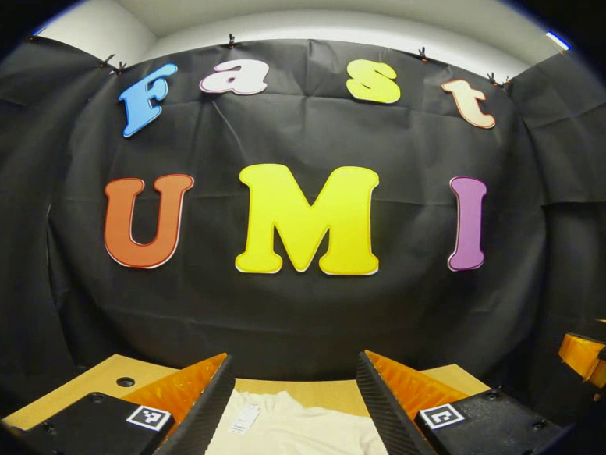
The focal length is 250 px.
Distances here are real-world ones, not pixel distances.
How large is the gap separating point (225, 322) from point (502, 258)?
86.0cm

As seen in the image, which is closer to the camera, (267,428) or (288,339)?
(267,428)

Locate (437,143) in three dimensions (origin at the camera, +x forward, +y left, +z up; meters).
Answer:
(0.631, -0.398, 0.296)

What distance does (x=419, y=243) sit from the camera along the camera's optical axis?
1.957 ft

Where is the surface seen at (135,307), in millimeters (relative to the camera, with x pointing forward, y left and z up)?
(563, 483, -244)

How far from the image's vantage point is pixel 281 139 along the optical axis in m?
0.63

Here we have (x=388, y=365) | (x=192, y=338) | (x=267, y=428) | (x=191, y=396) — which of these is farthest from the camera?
(x=192, y=338)

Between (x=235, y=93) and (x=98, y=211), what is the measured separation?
0.59 metres

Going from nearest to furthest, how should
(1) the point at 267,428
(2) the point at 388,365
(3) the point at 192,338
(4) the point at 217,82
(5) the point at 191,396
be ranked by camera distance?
(5) the point at 191,396 < (2) the point at 388,365 < (1) the point at 267,428 < (3) the point at 192,338 < (4) the point at 217,82

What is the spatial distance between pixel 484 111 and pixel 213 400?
3.556 feet

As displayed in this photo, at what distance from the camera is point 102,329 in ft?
1.79

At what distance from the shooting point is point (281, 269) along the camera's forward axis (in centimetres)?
58.9

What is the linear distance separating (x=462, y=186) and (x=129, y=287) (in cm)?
101.3

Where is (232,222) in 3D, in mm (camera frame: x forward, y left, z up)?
(602, 174, 15)

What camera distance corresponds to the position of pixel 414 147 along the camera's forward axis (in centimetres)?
63.5

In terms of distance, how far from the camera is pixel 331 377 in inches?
22.36

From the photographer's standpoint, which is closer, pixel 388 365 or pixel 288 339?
pixel 388 365

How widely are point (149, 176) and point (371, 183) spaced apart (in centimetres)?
62.6

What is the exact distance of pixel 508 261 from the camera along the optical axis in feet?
1.98

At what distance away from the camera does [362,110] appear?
2.166ft

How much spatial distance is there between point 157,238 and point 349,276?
0.53 m

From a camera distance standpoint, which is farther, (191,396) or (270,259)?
(270,259)

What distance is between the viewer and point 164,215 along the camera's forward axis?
1.997ft
